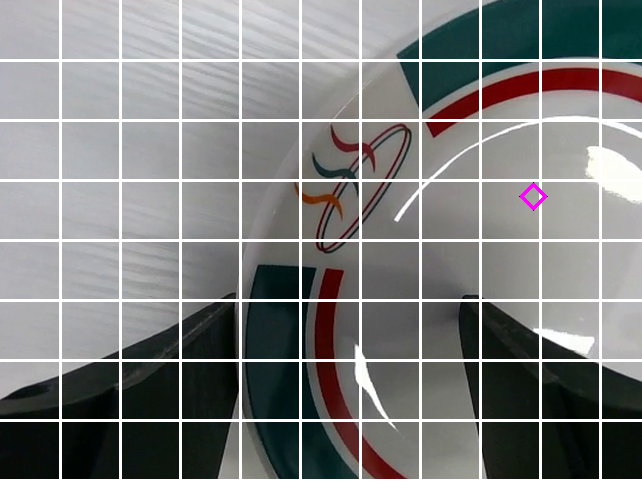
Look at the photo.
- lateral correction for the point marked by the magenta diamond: 5.4 cm to the right
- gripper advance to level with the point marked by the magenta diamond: 2.1 cm
